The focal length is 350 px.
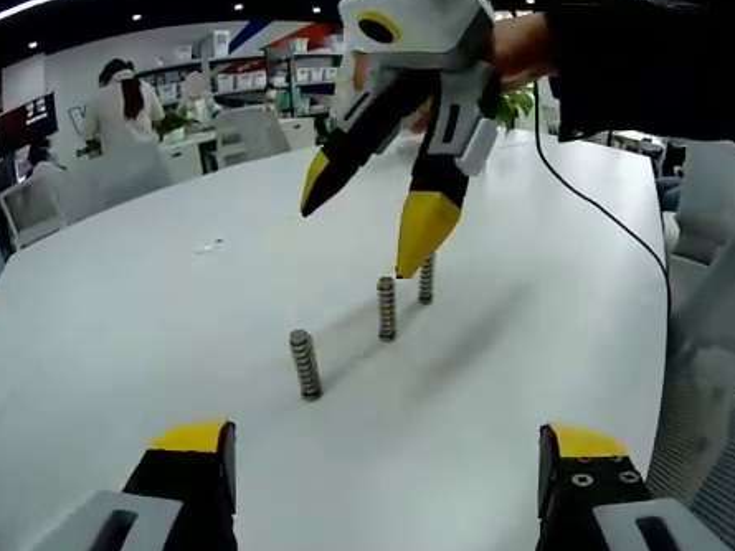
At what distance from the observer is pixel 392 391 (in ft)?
0.823

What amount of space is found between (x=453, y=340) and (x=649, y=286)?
0.287 meters

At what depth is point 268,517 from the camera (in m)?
0.165

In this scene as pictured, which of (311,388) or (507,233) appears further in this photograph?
(507,233)

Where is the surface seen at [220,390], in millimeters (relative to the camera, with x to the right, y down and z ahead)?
(-120, 93, 257)

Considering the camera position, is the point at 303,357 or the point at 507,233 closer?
the point at 303,357

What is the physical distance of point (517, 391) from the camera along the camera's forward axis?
23.7cm

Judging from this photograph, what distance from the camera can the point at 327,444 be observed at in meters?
0.213

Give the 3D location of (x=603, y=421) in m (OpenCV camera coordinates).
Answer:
(0.170, 0.109, 0.197)

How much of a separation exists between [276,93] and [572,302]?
450.3cm

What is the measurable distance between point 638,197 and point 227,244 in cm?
92.3

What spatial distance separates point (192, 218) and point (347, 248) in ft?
1.234

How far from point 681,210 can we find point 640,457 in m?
1.158

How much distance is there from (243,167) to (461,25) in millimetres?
1051

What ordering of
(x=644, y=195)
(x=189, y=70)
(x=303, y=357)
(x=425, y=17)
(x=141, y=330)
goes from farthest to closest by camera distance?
(x=189, y=70) → (x=644, y=195) → (x=141, y=330) → (x=303, y=357) → (x=425, y=17)

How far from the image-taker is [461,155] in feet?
0.569

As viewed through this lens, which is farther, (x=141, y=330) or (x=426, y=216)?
(x=141, y=330)

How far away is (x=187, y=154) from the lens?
246.6 cm

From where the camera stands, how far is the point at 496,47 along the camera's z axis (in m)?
0.180

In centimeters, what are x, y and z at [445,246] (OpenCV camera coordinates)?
(10.4, -3.9, 46.3)

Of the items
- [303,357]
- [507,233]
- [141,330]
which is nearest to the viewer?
[303,357]

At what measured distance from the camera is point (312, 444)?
21.3cm

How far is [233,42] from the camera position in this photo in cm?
431.3
